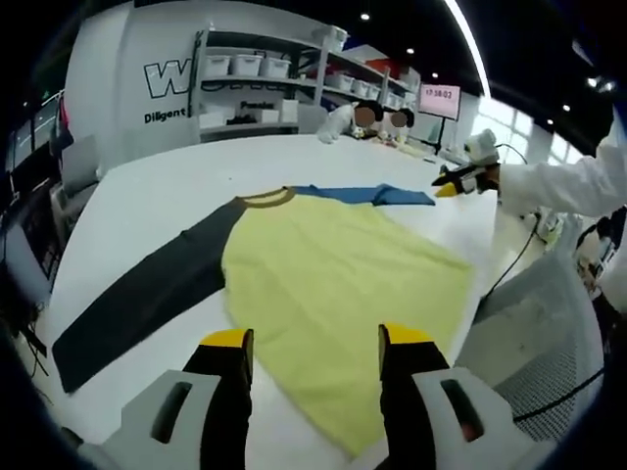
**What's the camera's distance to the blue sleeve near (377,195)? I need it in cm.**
49.9 centimeters

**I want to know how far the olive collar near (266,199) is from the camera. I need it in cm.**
42.0 centimeters

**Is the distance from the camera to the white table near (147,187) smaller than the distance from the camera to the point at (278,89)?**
yes

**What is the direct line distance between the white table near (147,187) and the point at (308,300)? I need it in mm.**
542 millimeters

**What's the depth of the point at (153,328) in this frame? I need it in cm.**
15.8 centimeters

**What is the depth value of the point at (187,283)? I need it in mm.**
221 millimeters

